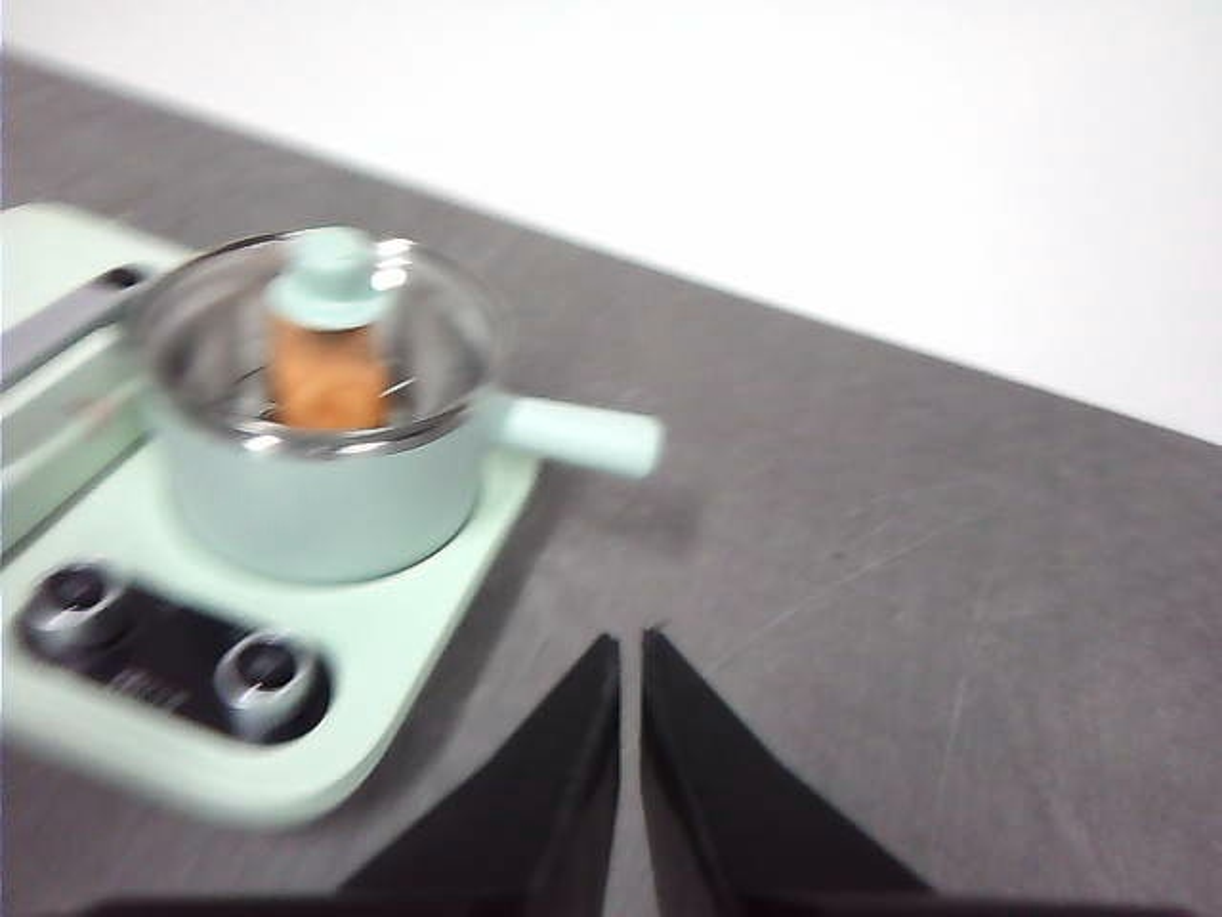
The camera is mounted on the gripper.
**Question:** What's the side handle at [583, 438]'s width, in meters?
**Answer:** About 0.029 m

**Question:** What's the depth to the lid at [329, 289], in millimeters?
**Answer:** About 365 mm

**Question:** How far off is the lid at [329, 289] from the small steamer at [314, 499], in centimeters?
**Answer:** About 8.9 cm

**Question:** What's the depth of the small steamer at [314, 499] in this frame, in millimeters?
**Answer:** About 358 mm

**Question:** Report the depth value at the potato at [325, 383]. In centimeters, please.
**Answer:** About 38.6 cm

